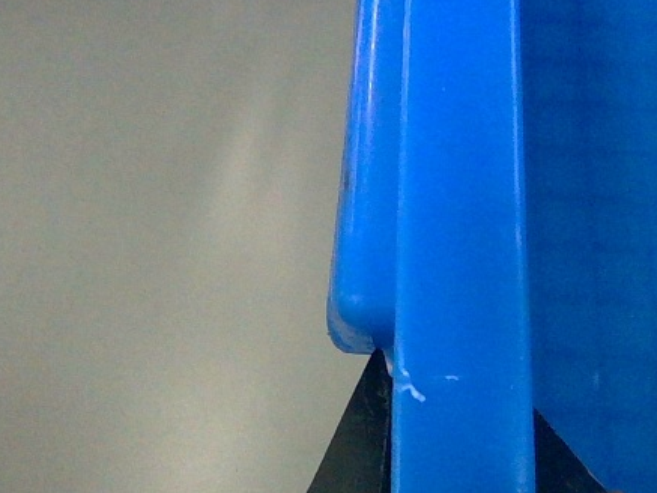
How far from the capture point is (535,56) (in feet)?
0.81

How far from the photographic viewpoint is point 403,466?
6.3cm

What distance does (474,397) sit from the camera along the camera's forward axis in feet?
0.21

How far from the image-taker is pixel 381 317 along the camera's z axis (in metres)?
0.07

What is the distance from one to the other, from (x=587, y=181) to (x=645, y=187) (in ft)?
0.08

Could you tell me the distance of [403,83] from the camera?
7.4 centimetres

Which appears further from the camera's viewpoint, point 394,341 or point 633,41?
point 633,41

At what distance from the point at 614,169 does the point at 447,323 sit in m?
0.20

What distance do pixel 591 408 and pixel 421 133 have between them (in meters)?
0.18

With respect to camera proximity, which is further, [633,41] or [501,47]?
[633,41]

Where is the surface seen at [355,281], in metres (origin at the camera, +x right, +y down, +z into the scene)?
(0.003, 0.004, 0.072)

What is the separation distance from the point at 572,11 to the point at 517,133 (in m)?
0.22

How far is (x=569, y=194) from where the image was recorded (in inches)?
9.19

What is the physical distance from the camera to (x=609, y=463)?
195mm

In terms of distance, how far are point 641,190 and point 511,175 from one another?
19.3 cm

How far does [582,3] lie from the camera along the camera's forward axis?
252 millimetres

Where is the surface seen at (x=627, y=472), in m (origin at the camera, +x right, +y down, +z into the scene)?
(0.103, 0.078, 0.204)

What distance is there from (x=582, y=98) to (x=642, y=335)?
0.10 m

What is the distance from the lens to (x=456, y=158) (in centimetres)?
6.9

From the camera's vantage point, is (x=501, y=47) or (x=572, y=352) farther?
(x=572, y=352)

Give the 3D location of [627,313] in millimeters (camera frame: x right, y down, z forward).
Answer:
(111, 25, 220)
